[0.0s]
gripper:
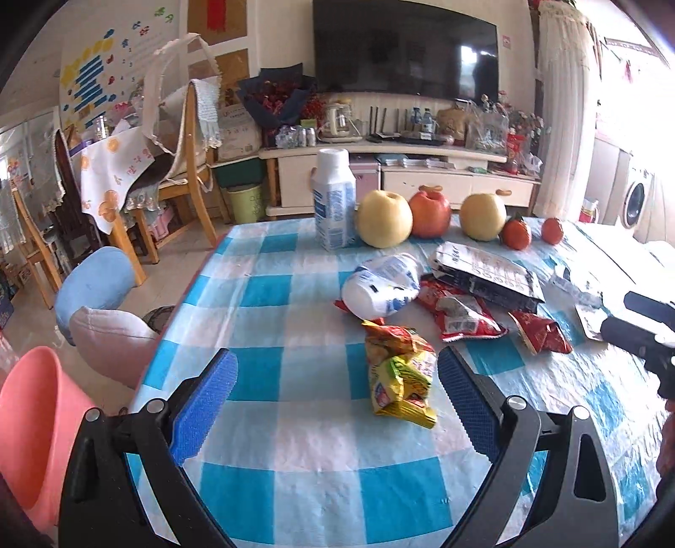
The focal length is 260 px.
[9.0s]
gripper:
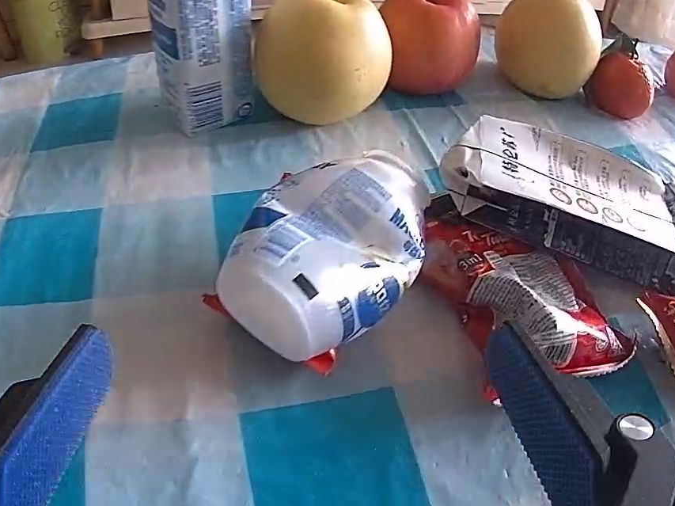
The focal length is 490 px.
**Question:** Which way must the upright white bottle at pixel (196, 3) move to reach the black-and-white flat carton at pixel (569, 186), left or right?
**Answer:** right

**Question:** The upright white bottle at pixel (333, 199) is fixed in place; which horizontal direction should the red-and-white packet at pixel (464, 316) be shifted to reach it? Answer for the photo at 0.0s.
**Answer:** left

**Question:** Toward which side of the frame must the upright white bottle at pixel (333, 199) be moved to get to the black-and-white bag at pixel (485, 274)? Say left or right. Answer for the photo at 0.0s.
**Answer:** right

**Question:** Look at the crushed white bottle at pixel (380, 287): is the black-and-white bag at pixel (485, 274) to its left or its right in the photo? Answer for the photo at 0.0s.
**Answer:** right

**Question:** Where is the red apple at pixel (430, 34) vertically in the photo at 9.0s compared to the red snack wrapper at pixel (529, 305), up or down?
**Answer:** up

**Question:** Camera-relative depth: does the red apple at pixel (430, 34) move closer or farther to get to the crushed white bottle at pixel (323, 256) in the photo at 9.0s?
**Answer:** closer

